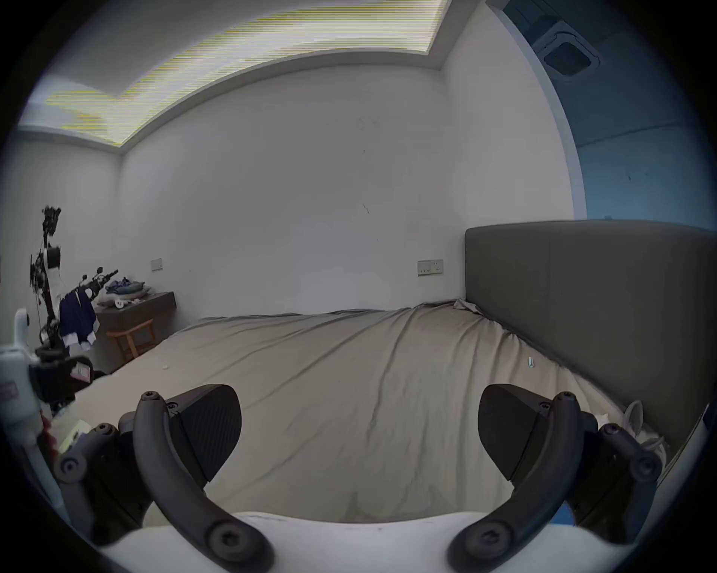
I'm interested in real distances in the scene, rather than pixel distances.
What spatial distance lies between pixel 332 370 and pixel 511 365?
638mm

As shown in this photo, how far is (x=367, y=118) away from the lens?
1.127 metres

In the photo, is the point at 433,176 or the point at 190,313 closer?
the point at 433,176

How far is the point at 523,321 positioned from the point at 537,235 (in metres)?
0.370

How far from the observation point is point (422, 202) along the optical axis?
1251 millimetres

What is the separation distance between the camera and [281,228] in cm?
128.0

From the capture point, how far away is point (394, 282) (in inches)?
53.48

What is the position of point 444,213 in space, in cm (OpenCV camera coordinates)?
(55.7, -47.5, 126.2)

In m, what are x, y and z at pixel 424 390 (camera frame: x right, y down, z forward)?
(0.196, 0.308, 0.565)

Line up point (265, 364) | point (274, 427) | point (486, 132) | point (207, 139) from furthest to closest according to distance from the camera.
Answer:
point (207, 139)
point (486, 132)
point (265, 364)
point (274, 427)

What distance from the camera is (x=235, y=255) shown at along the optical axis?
1.309 metres

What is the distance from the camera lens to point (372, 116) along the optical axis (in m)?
1.123

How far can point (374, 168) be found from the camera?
120.7 cm

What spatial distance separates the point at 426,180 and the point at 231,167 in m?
1.339

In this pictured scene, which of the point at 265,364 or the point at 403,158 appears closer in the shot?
the point at 265,364

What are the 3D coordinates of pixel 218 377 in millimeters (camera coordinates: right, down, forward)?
(-533, 348, 654)

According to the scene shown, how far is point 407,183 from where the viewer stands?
48.25 inches

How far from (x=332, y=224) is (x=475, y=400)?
1.170 meters

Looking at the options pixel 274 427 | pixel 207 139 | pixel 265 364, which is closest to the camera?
pixel 274 427

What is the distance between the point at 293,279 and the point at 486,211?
1.298m

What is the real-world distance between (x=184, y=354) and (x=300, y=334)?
25.30 inches

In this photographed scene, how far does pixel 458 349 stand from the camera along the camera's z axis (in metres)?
0.763

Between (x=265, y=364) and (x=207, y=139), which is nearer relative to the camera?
(x=265, y=364)
